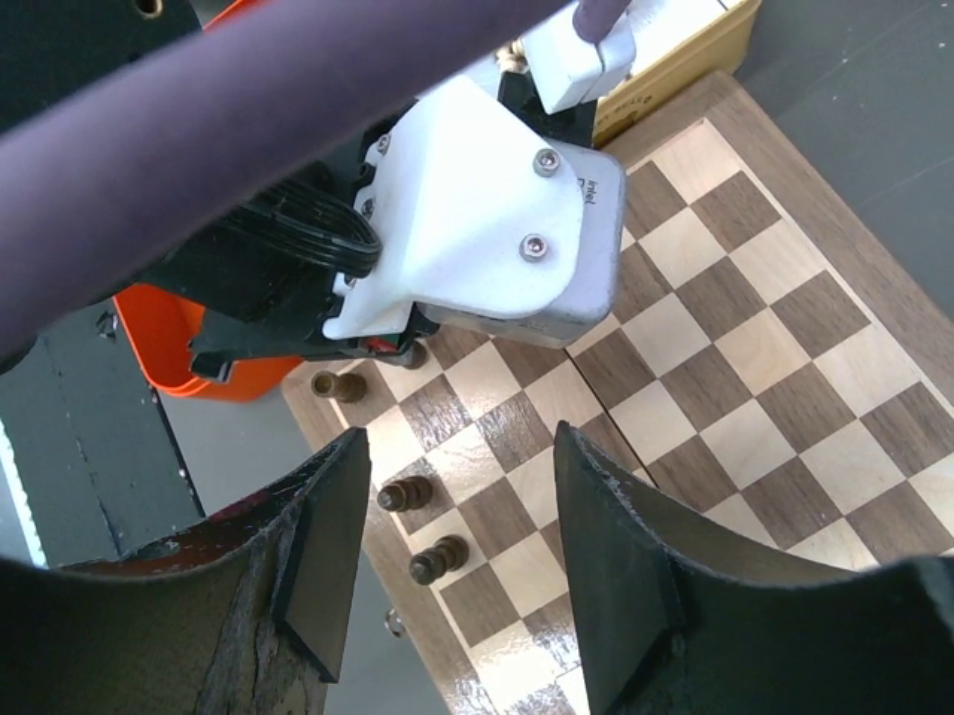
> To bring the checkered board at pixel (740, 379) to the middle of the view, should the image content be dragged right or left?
left
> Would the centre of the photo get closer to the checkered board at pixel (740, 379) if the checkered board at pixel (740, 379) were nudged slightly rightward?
no
